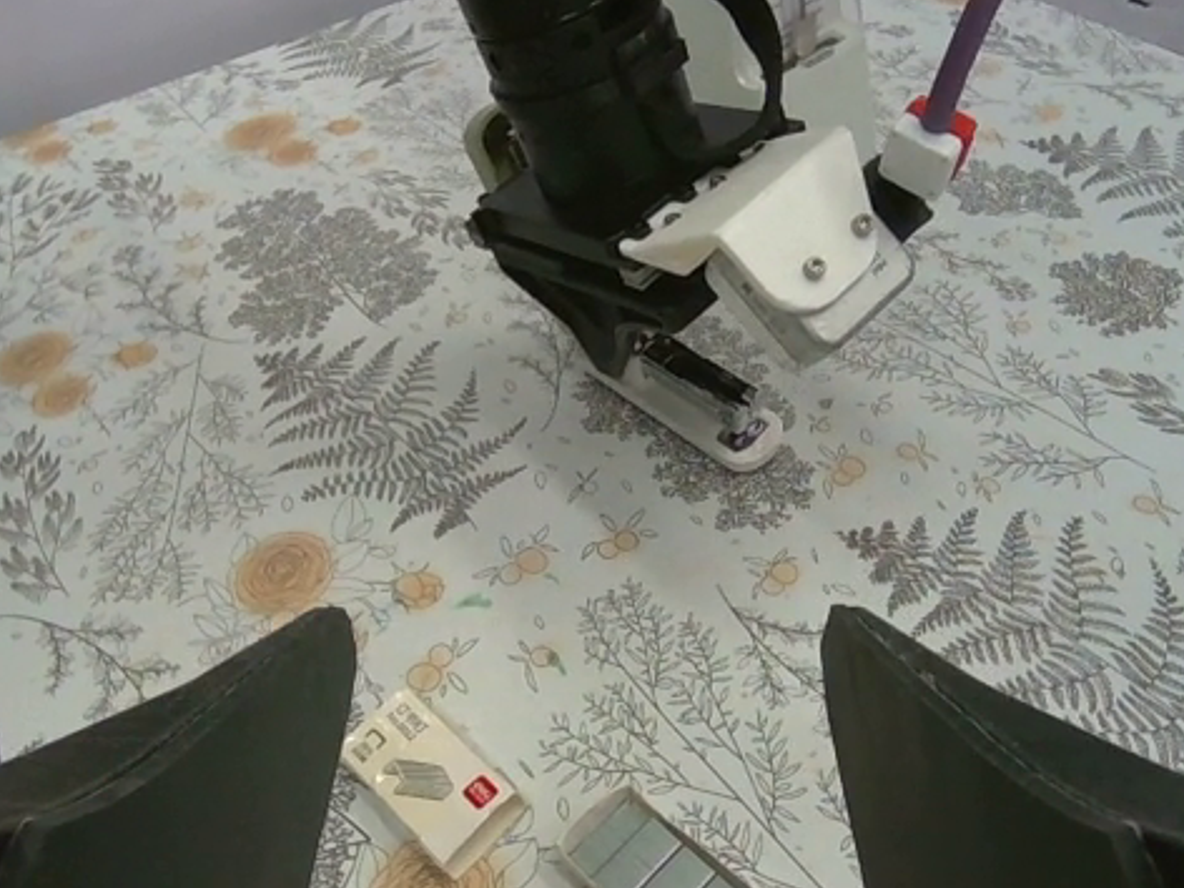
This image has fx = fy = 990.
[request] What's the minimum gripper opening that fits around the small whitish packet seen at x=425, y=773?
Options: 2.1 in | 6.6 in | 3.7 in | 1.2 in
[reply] 1.2 in
